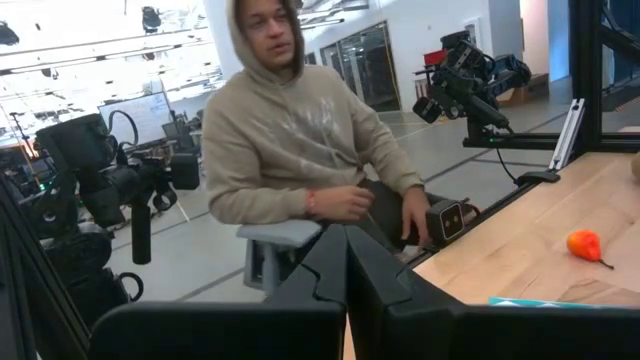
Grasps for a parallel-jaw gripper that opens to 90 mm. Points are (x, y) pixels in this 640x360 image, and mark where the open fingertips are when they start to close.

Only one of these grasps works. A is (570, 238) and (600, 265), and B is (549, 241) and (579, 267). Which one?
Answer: A

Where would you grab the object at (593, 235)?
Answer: [[556, 258], [613, 243]]

